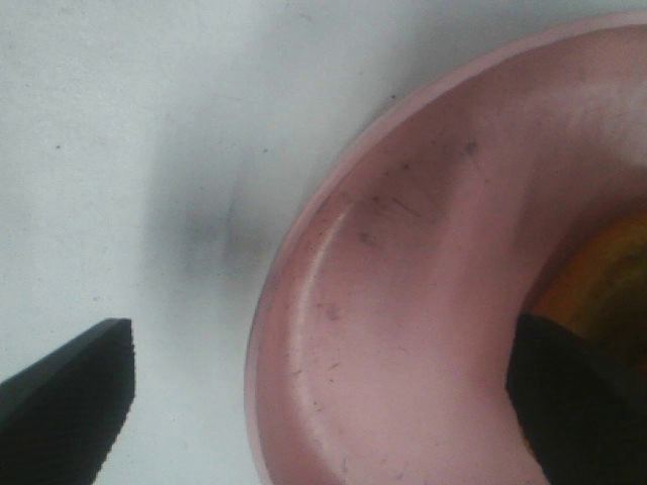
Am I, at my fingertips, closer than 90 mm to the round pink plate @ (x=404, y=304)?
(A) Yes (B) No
(A)
